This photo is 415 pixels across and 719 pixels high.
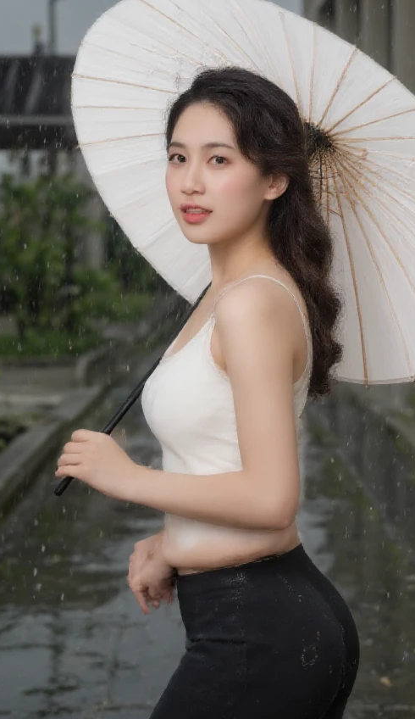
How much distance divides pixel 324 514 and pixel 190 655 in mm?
6312

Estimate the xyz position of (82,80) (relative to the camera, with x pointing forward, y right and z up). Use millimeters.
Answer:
(2826, -288, 643)

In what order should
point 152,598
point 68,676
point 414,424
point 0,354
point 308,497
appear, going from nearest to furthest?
point 152,598, point 68,676, point 308,497, point 414,424, point 0,354

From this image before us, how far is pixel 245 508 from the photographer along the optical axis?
2.17 m

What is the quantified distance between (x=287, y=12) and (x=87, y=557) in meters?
5.23

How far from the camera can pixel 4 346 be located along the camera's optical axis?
19372 mm

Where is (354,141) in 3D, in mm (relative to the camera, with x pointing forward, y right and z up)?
(2675, 320, 475)

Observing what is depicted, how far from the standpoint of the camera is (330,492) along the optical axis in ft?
30.3

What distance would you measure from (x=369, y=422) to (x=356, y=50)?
10.3 m

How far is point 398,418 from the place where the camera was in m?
12.2

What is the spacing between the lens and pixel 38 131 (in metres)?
23.1

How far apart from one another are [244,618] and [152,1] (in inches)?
55.2

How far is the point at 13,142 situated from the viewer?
23.5 m

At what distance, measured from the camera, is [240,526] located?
2.20m

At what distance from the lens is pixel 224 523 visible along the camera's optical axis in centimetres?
222

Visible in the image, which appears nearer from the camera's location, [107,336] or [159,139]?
[159,139]

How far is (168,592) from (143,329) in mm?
21895

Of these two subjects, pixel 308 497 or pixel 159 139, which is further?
pixel 308 497

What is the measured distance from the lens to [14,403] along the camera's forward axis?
44.0 ft

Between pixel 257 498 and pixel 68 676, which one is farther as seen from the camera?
pixel 68 676

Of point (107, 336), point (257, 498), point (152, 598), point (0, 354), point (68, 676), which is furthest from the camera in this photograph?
point (107, 336)

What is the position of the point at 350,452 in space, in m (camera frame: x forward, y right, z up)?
(11.01, 1.28, -0.83)

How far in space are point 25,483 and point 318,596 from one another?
23.6 feet
